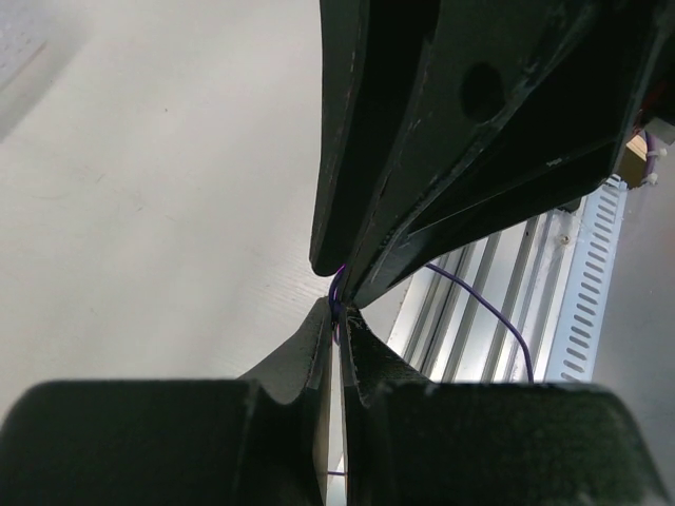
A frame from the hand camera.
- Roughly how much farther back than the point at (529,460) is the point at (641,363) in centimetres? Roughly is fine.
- That's about 32 cm.
